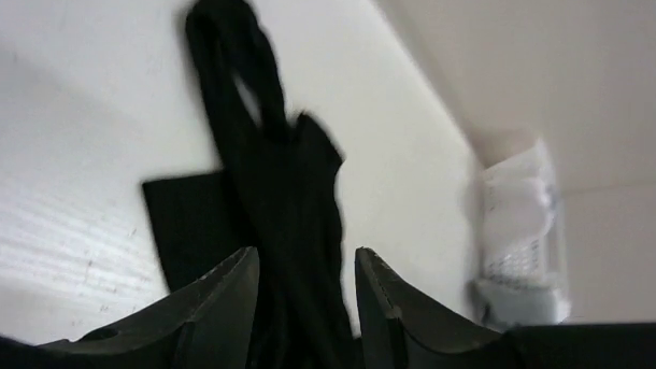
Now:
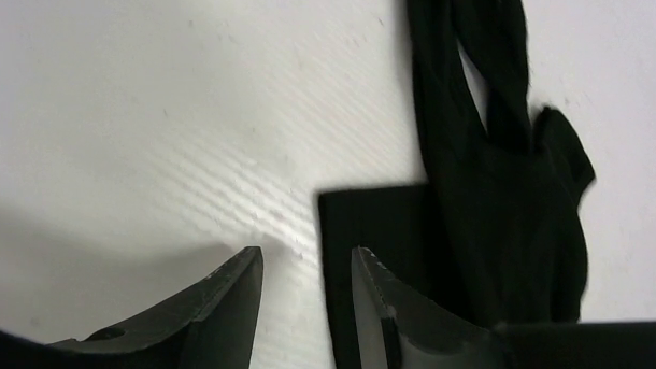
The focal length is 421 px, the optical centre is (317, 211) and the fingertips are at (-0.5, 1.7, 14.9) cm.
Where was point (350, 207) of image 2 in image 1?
[168, 192]
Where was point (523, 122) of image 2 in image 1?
[283, 122]
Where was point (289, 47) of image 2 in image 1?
[100, 76]
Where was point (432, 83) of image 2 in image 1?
[216, 98]
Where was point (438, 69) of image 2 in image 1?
[219, 89]
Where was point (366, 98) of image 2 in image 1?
[167, 111]
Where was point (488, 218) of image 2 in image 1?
[270, 191]
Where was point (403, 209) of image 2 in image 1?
[209, 190]
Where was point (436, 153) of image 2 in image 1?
[228, 150]
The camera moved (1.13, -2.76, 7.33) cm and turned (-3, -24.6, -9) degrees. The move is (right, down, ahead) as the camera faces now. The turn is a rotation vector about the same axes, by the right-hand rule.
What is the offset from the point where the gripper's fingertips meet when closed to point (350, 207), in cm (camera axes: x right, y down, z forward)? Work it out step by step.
Match in image 1: (168, 192)
Lens distortion: small
Corrected for the turn = (168, 192) rotated by (3, 24.6, 9) degrees = (360, 163)
Shift in y = 163 - 207 = -44 px
Pixels from centre = 163 - 211 = -48 px
Depth = (focal length * move down - pixels from centre * move ahead) / shift = (421 * (-2.76) - (-48) * 7.33) / (-44) = (-1161.96 - (-351.84)) / (-44) = -810.12 / (-44) = 18.4 cm
Right of the camera = (x - centre x) * depth / focal length = (350 - 317) * 18.4 / 421 = 1.4 cm
Down from the camera = (y - centre y) * depth / focal length = (207 - 211) * 18.4 / 421 = -0.2 cm
From the fingertips = (right, down, depth) - fingertips = (1.4, -0.2, 18.4) - (-0.5, 1.7, 14.9) = (1.9, -1.9, 3.5) cm
Between the fingers? no
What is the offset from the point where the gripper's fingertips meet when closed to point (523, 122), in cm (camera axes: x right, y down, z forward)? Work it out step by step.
Match in image 1: (283, 122)
Lens distortion: small
Corrected for the turn = (283, 122) rotated by (3, 24.6, 9) degrees = (488, 102)
Shift in x = 488 - 523 = -35 px
Pixels from centre = 488 - 317 = 171 px
Depth = (focal length * move right - pixels from centre * move ahead) / shift = (421 * 1.13 - 171 * 7.33) / (-35) = (475.73 - 1253.43) / (-35) = -777.7 / (-35) = 22.2 cm
Right of the camera = (x - centre x) * depth / focal length = (523 - 317) * 22.2 / 421 = 10.9 cm
Down from the camera = (y - centre y) * depth / focal length = (122 - 211) * 22.2 / 421 = -4.7 cm
From the fingertips = (right, down, depth) - fingertips = (10.9, -4.7, 22.2) - (-0.5, 1.7, 14.9) = (11.4, -6.4, 7.3) cm
Between the fingers? no
